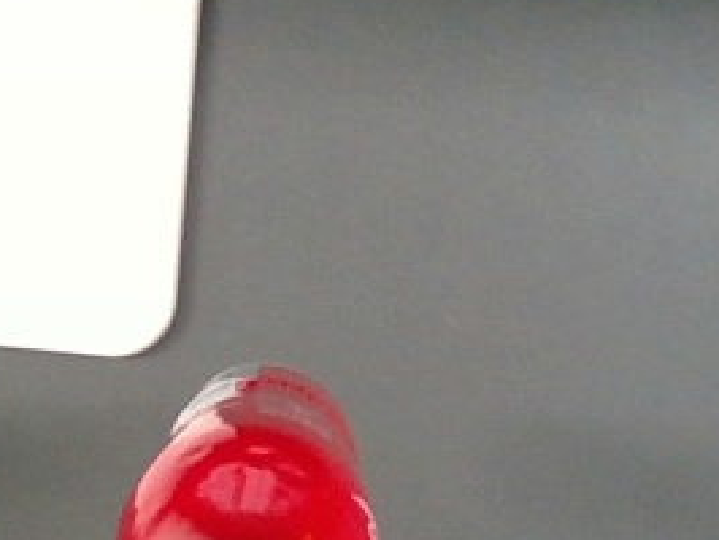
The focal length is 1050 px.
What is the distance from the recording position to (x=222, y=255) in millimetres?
570

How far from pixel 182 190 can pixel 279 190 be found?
53mm

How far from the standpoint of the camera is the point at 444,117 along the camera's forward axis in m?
0.572

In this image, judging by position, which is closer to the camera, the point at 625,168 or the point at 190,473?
the point at 190,473

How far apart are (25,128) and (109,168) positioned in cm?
5.0

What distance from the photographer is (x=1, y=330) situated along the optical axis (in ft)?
1.850

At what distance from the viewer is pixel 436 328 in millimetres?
581

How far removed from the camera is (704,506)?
601mm

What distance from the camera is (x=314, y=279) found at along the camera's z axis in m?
0.575

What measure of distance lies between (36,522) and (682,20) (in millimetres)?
451

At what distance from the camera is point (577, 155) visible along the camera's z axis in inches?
22.79

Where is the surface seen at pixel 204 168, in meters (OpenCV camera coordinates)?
(-0.085, -0.055, 0.565)

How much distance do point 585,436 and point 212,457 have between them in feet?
1.462

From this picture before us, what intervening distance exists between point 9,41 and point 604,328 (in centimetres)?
36.0

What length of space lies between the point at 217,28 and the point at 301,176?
3.59 inches

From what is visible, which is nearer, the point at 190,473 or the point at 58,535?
the point at 190,473

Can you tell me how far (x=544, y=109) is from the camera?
575 mm

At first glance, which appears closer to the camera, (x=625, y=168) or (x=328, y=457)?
(x=328, y=457)

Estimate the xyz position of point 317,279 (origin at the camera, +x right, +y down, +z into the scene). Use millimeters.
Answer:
(-24, 6, 575)

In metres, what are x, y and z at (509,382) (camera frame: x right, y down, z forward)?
(0.082, 0.063, 0.587)

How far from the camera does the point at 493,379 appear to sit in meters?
0.586
